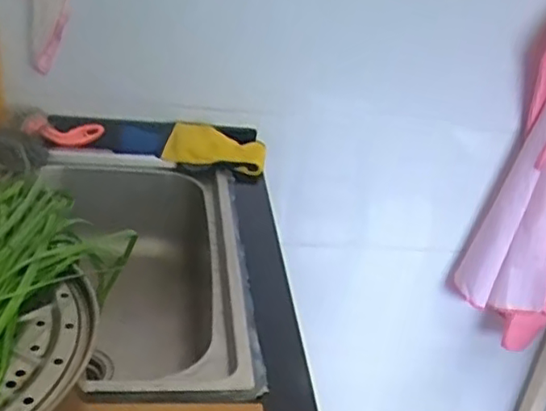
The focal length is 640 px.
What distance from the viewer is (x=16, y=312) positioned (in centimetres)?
44.4

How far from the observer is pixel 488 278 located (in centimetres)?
141.0

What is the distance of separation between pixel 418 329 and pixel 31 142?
958 mm

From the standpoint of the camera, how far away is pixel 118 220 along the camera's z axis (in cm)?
119.0

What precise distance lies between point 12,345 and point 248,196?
646mm

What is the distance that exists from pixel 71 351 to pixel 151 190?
72.2cm

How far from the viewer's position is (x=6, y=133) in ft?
3.690

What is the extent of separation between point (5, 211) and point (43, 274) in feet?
0.220

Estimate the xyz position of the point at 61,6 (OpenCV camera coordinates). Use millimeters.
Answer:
(-369, -346, 1136)

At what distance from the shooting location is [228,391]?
0.669 metres

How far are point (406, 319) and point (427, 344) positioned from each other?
10.0 centimetres

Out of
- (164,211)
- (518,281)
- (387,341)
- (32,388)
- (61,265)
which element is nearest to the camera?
(32,388)

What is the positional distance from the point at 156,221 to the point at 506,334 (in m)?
0.784

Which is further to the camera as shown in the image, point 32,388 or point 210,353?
point 210,353

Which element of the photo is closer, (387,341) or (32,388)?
(32,388)

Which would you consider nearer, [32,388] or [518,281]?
[32,388]

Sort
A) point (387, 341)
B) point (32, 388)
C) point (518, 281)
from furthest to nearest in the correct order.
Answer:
point (387, 341)
point (518, 281)
point (32, 388)

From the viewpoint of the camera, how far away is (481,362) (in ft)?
5.185

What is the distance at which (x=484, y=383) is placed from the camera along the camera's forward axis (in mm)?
1610

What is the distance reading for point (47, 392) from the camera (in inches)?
15.51

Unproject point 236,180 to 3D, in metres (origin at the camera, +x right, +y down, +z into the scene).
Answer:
(-0.063, -0.043, 1.109)

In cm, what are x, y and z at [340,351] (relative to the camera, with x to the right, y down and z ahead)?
(16.7, 35.9, 156.7)

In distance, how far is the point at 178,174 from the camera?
3.661ft
